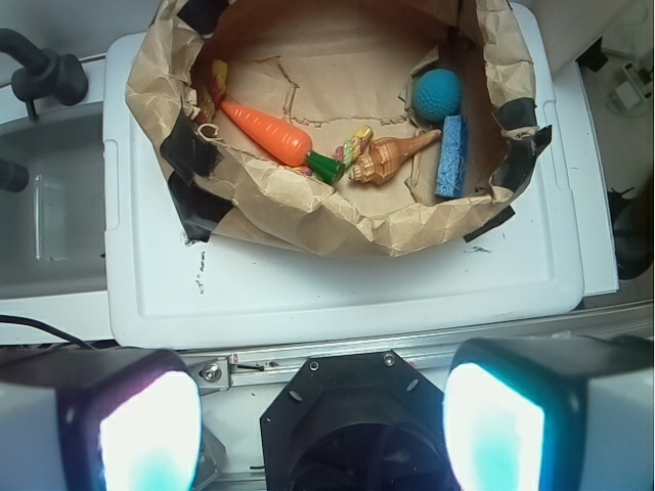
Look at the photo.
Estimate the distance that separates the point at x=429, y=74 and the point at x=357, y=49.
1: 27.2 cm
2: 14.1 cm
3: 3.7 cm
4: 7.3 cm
4: 7.3 cm
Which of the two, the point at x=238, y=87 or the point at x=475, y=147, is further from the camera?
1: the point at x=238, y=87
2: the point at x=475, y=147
1: the point at x=238, y=87
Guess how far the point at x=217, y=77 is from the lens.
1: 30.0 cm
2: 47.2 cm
1: 30.0 cm
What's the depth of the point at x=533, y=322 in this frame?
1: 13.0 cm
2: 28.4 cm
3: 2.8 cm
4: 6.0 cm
2: 28.4 cm
